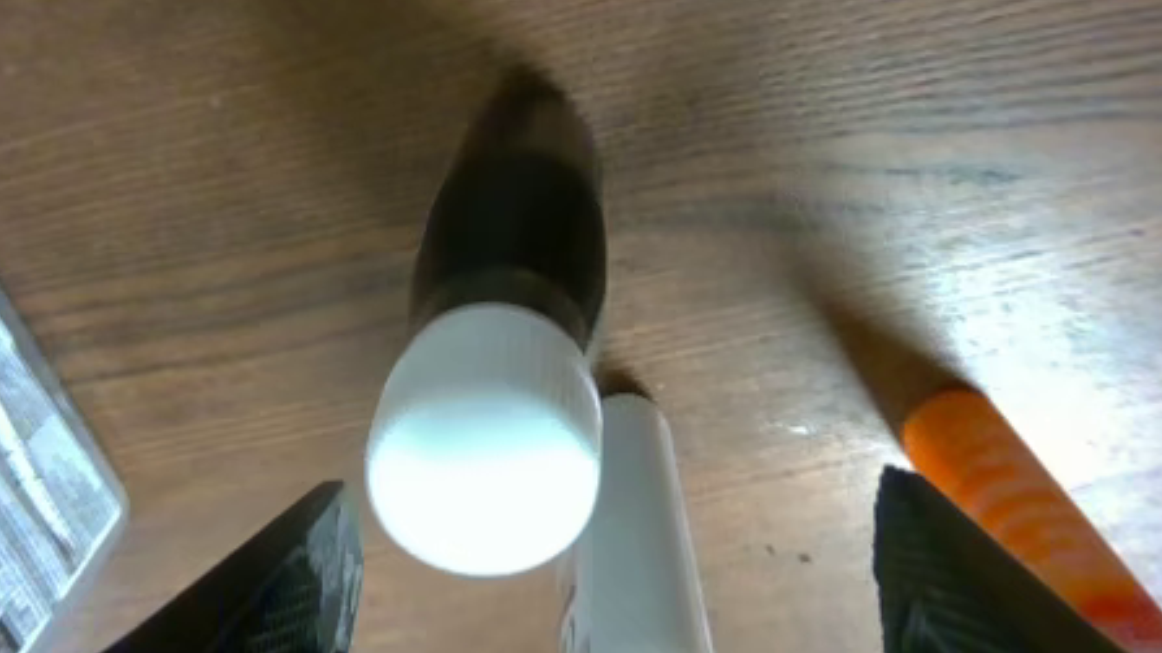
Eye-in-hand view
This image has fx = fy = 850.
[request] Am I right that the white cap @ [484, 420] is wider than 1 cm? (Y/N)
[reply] Y.
